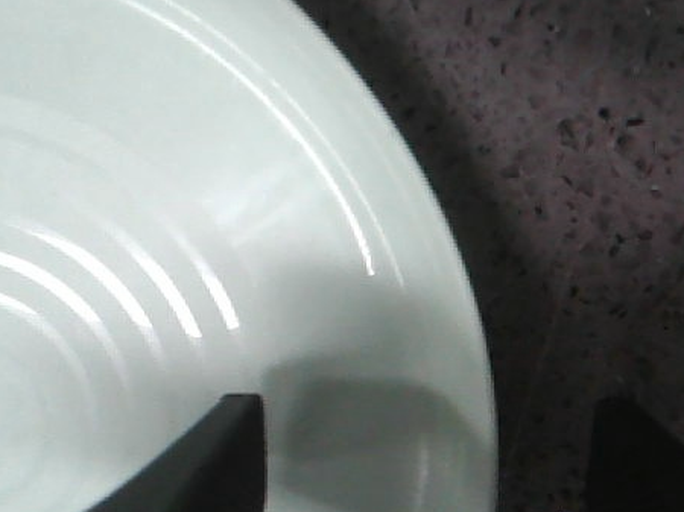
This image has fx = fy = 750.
Input: From fingertips to the plate, what's the distance?
1) 5.5 cm
2) 3.1 cm
3) 1.7 cm
4) 1.0 cm
Output: 1) 5.5 cm
